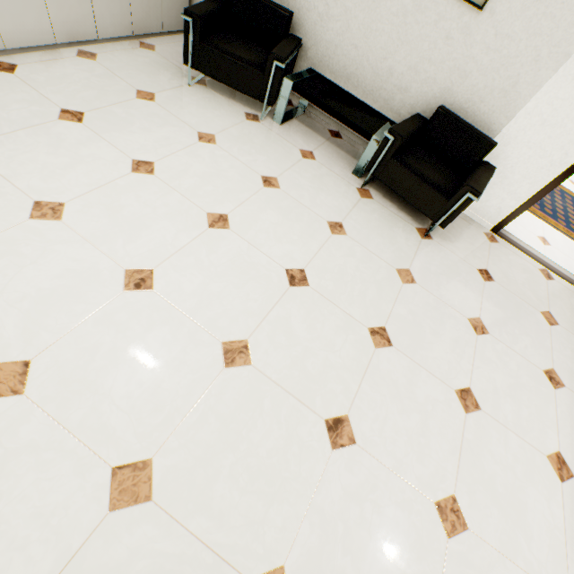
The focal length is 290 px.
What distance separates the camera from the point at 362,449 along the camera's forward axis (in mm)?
1636

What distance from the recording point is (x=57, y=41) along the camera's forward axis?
8.82ft

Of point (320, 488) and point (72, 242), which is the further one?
point (72, 242)

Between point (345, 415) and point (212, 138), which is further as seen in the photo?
point (212, 138)

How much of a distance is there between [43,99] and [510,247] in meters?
4.89

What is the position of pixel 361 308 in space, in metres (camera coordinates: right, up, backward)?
(0.57, -0.16, -2.20)

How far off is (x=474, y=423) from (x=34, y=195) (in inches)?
129

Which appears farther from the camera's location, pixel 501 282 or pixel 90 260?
pixel 501 282

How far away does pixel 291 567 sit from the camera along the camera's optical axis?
4.17ft

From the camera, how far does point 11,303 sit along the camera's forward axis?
148 centimetres

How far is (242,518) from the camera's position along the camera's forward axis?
131cm

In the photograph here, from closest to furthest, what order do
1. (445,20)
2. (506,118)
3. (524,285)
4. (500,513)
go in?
(500,513) < (445,20) < (506,118) < (524,285)

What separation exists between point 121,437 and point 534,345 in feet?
10.7

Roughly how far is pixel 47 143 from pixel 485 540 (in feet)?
12.5

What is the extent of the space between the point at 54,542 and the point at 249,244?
1.80 meters

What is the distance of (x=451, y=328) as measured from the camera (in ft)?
7.82

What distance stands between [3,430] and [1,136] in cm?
200

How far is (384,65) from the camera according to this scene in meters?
3.03

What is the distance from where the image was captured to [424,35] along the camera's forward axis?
2.73 m

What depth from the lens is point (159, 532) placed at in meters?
1.20

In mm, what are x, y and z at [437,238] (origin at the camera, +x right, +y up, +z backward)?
(1592, 518, -3041)

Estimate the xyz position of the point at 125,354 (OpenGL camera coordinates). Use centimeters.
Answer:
(-85, -36, -152)

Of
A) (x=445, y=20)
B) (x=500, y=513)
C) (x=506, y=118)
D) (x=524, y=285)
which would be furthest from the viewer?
(x=524, y=285)
